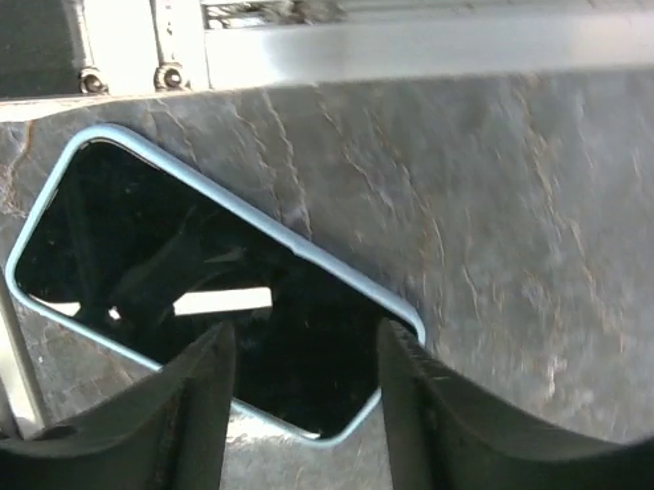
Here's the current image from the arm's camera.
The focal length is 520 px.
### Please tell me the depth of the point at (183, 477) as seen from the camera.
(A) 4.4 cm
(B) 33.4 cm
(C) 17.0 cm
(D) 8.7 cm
(D)

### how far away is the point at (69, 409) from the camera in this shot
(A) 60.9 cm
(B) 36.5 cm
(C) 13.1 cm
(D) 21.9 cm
(D)

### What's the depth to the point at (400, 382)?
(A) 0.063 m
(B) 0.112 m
(B)

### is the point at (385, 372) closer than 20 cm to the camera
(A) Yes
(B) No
(A)

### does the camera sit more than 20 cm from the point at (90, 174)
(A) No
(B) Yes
(A)

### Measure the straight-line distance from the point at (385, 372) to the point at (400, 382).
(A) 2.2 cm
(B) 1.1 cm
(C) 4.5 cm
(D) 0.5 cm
(A)

